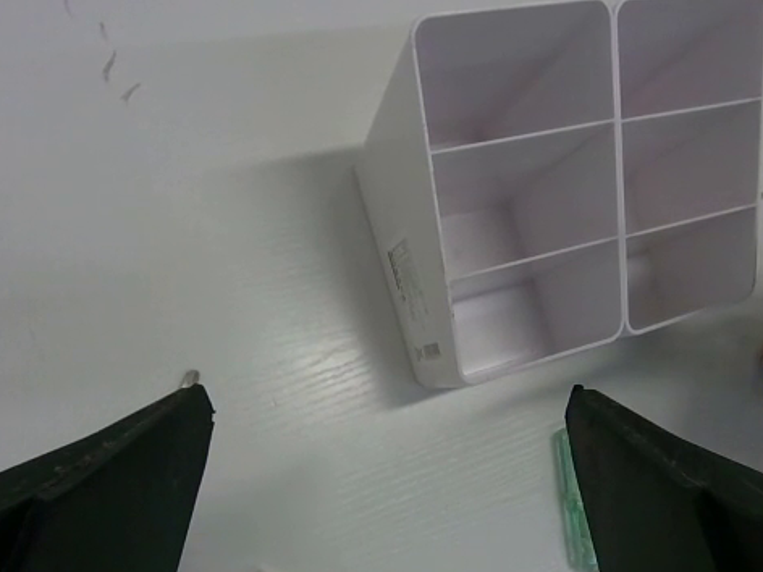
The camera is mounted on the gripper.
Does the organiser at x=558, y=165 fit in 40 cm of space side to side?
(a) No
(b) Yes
b
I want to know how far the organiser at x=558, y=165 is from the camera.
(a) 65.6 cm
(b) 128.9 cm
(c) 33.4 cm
c
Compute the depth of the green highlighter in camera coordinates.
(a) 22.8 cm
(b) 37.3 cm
b
